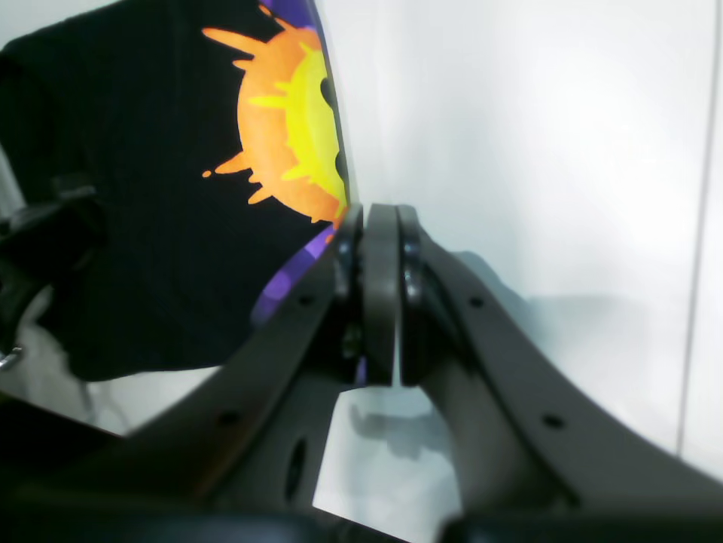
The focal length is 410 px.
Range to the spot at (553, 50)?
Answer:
15.0 cm
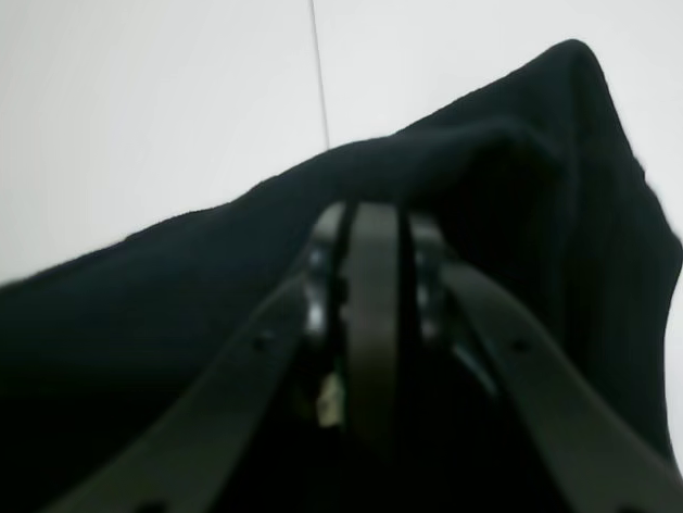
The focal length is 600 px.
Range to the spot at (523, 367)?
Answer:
7.8 cm
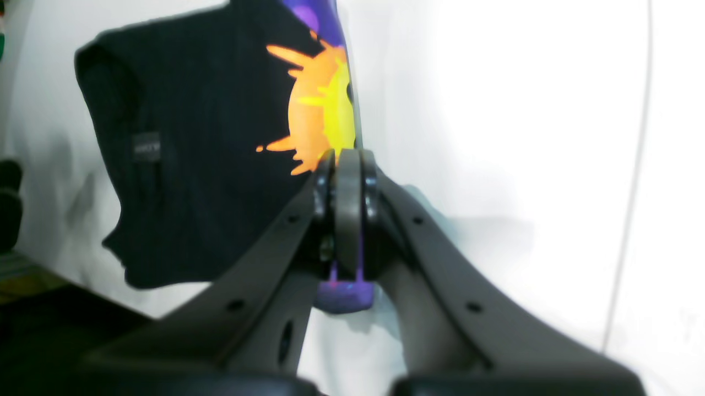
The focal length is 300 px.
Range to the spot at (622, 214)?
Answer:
14.3 cm
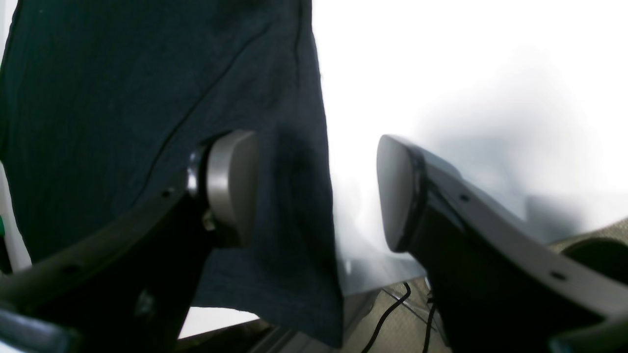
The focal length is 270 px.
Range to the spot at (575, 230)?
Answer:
8.6 cm
